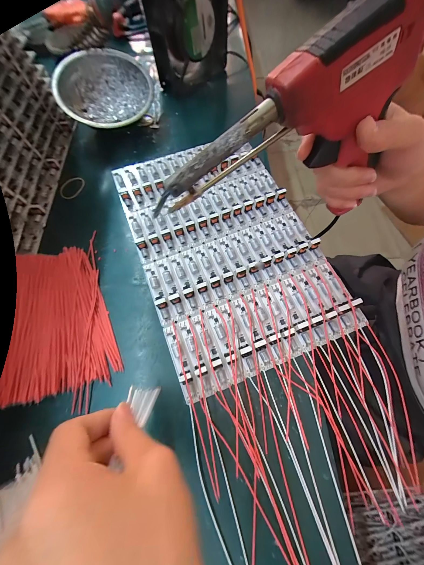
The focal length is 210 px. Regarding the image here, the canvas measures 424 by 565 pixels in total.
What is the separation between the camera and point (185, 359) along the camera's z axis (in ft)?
0.678

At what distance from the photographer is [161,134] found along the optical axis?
1.062 ft

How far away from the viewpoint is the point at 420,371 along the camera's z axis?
209mm

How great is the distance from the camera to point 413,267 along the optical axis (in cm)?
23.3

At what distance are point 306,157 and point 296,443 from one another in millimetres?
241

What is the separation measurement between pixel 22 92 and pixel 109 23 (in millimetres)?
156

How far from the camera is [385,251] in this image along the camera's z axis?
3.340 feet

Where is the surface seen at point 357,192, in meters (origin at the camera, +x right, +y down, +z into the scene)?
(0.133, -0.082, 0.194)

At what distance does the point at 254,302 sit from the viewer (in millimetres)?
225

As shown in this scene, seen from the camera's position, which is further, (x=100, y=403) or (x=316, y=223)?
(x=316, y=223)

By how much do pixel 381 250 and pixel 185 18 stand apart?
1.146 meters

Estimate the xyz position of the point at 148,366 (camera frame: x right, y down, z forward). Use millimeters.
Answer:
(-62, 82, 207)

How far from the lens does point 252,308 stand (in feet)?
0.728

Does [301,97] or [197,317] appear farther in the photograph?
[197,317]

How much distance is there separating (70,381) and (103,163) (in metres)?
0.292

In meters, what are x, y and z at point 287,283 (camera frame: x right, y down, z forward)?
(0.082, 0.002, 0.231)

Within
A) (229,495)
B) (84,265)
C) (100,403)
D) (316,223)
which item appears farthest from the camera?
(316,223)

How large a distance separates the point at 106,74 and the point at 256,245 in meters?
0.370

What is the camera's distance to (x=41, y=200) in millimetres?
278

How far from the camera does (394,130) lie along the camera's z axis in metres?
0.146

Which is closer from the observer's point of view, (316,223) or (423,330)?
(423,330)

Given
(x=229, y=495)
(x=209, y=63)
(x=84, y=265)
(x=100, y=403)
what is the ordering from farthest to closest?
(x=209, y=63) > (x=84, y=265) > (x=100, y=403) > (x=229, y=495)

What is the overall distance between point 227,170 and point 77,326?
8.03 inches
